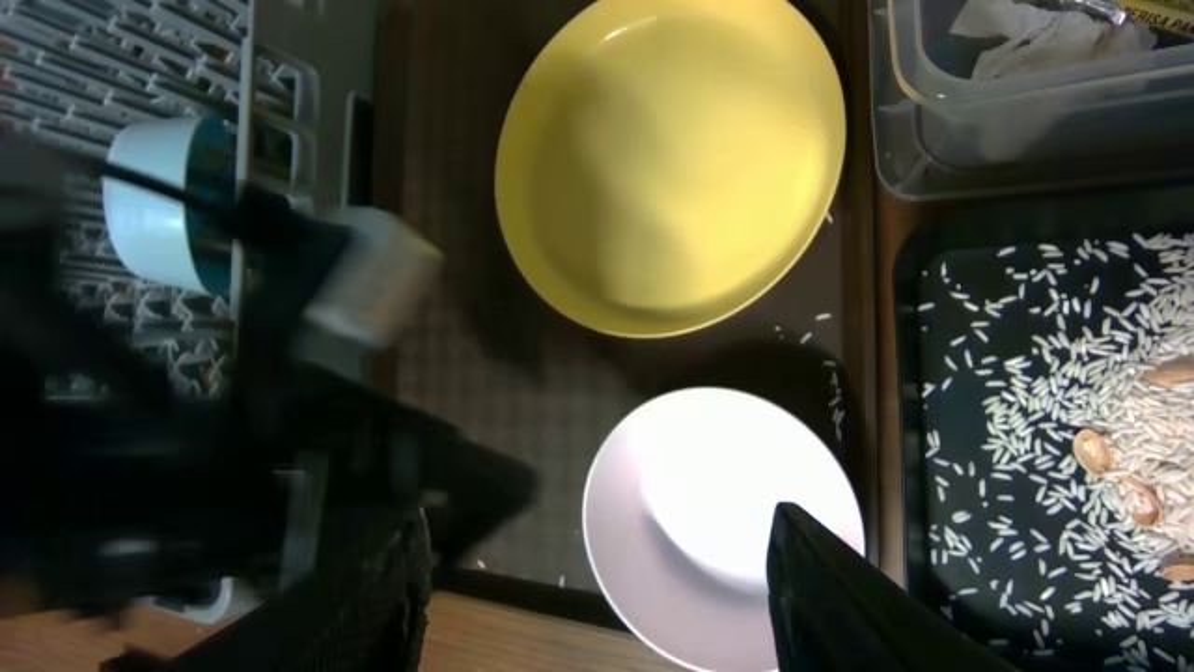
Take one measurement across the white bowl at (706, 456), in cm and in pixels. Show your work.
True span ≈ 12.3 cm
Opposite edges: (632, 630), (793, 417)
Span in the image = √((793 - 632)² + (630 - 417)²) = 267 px
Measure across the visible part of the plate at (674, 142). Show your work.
True span ≈ 18.3 cm
Opposite edges: (497, 168), (840, 168)
Span in the image = 840 - 497 = 343 px
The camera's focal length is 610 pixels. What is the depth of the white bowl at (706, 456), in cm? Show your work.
Distance from the camera = focal length × true span / span in the image = 610 × 12.3 / 267 = 28.1 cm
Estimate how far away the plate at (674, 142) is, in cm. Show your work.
Distance from the camera = focal length × true span / span in the image = 610 × 18.3 / 343 = 32.5 cm
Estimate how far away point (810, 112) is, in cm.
28.7
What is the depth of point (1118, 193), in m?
0.236
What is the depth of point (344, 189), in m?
0.389
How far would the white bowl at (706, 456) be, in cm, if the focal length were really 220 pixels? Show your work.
Distance from the camera = focal length × true span / span in the image = 220 × 12.3 / 267 = 10.1 cm
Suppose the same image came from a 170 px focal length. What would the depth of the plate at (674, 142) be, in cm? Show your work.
Distance from the camera = focal length × true span / span in the image = 170 × 18.3 / 343 = 9.1 cm
